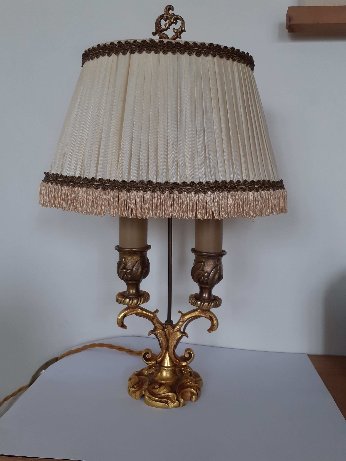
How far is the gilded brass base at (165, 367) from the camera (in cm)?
51.6
